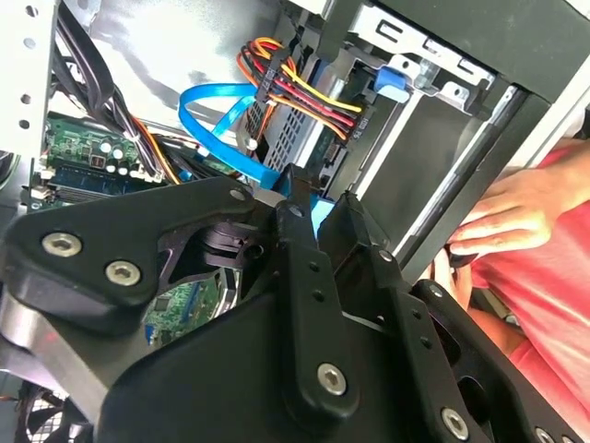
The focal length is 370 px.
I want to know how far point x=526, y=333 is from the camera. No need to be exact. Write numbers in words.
sixty-six centimetres
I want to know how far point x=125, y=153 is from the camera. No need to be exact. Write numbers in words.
thirty centimetres
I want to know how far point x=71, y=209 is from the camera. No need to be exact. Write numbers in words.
seven centimetres
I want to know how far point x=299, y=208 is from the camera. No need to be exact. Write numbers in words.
twelve centimetres
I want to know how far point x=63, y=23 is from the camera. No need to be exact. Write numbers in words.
fifteen centimetres
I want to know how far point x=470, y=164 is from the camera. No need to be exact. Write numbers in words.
twenty centimetres
